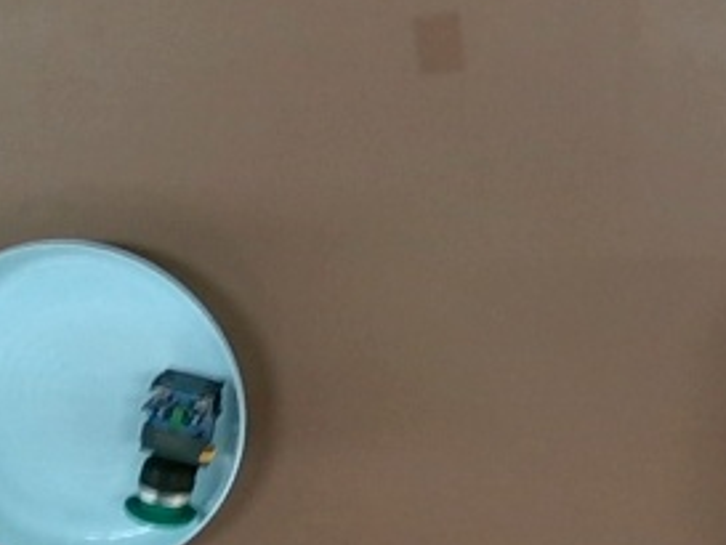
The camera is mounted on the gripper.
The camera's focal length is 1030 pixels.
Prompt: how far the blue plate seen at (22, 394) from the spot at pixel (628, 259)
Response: 337 millimetres

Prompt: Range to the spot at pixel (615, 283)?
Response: 533 millimetres

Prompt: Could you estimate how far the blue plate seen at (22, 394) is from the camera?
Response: 583 millimetres

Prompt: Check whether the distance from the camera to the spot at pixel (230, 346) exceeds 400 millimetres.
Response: Yes

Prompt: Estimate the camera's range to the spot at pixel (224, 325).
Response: 564 millimetres

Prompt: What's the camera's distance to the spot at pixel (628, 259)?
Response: 529 millimetres

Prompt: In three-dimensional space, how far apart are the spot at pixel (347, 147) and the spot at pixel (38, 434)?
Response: 235 millimetres

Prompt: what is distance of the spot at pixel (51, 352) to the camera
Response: 577 millimetres

